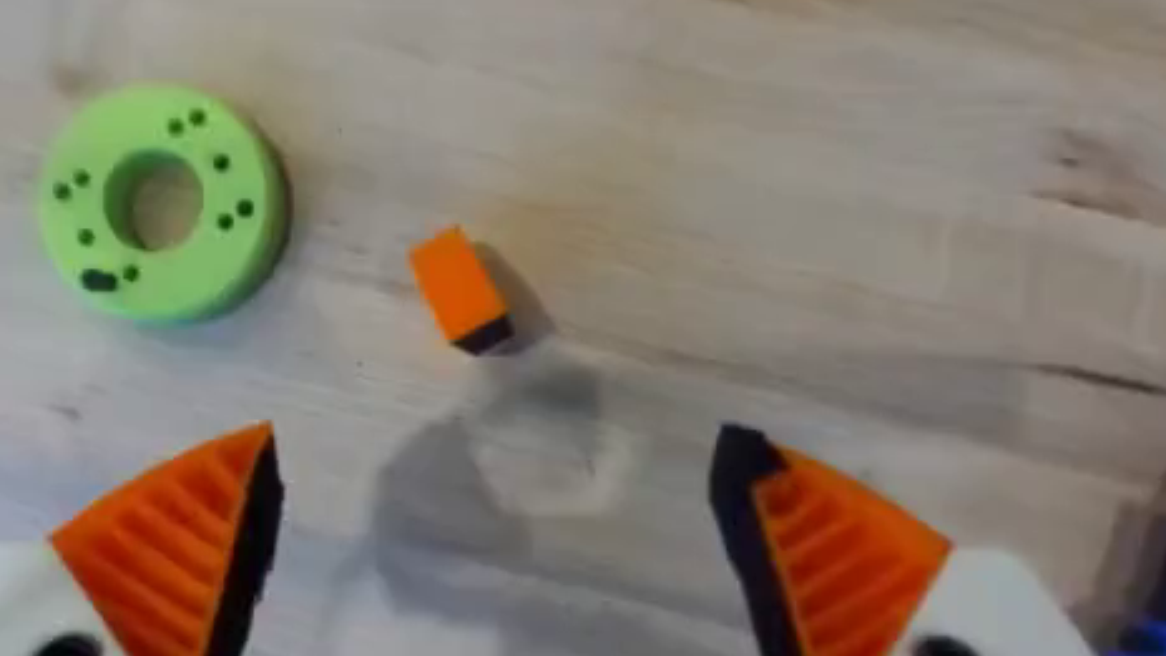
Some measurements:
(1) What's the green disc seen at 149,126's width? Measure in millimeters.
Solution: Roughly 91 millimeters.
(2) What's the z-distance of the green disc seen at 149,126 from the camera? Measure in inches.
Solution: Roughly 13 inches.
